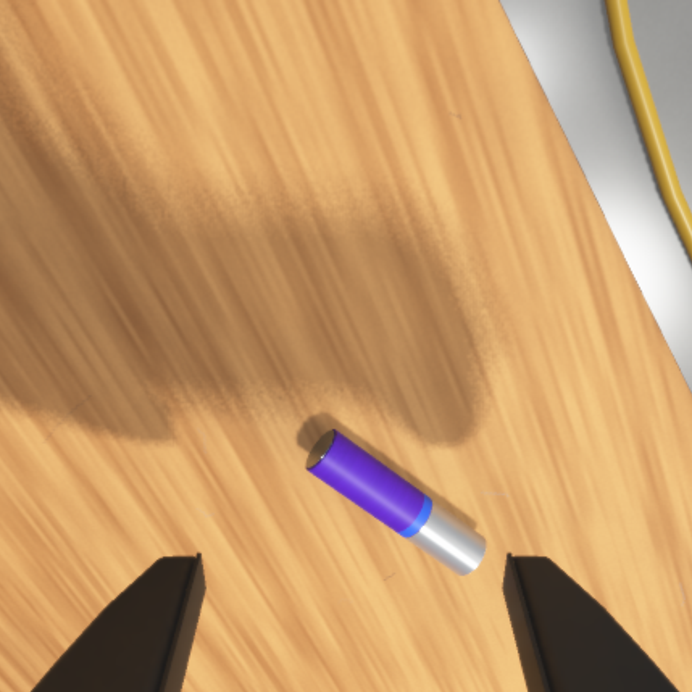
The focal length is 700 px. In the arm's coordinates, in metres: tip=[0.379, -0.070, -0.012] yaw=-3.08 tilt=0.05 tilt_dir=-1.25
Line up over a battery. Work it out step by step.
Battery: at (396, 502)
Where the gripper would land: (355, 496)
Gap right in the image ≈ 0.009 m
Gap up in the image ≈ -0.002 m
Image right, in the arm's axes = (cos(yaw), sin(yaw)) = (cos(-3.08), sin(-3.08)) = (-0.998, -0.062)
Image up, in the arm's axes = (-sin(yaw), cos(yaw)) = (0.062, -0.998)
Move = gap right × image right + gap up × image up = 0.009 × (-0.998, -0.062) + (-0.002) × (0.062, -0.998) = (-0.009, 0.001) m
New position = tip + move = (0.379, -0.070) + (-0.009, 0.001) = (0.370, -0.069) m
Distance to move = √((-0.009)² + 0.001²) = 0.009 m
Lined up already (within 0.02 m)? 0.009 < 0.02, so yes
